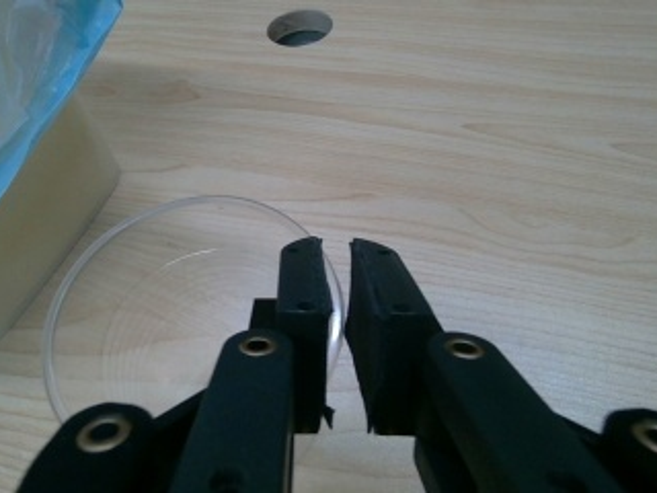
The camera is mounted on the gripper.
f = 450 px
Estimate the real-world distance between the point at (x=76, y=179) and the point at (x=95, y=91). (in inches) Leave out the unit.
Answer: 4.9
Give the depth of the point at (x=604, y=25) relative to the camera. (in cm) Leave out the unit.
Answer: 30.8
